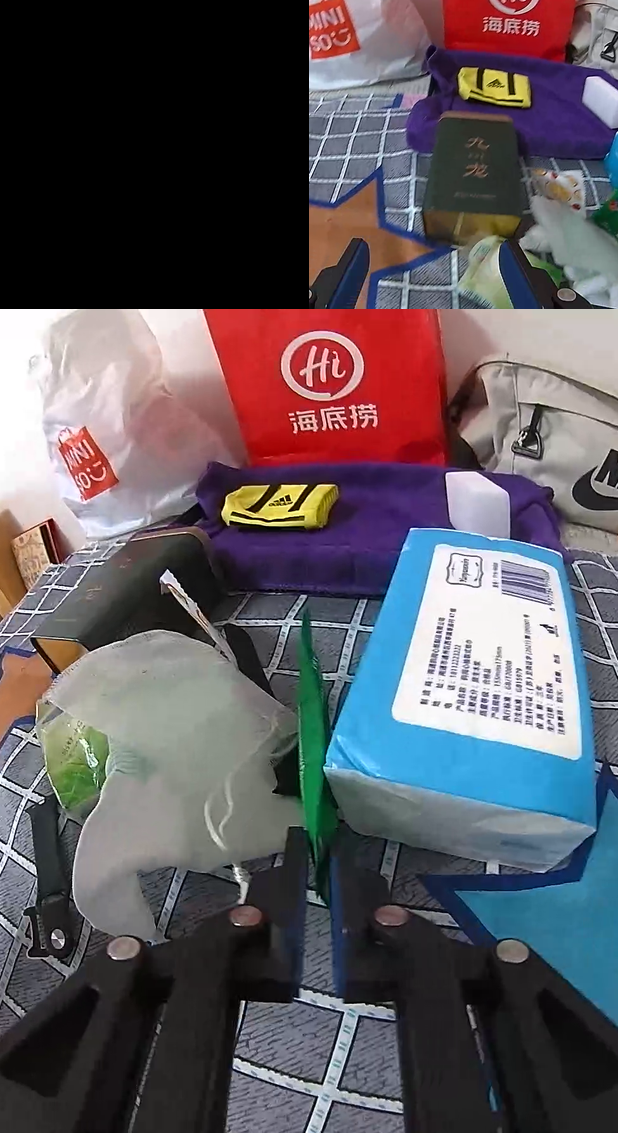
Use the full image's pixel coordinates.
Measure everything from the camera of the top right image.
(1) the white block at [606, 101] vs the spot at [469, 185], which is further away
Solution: the white block at [606, 101]
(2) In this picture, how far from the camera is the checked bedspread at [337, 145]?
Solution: 31.2 centimetres
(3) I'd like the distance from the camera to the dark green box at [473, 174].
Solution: 21.3 centimetres
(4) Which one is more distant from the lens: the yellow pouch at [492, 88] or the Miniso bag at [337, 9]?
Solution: the yellow pouch
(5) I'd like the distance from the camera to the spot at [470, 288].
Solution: 18.3 centimetres
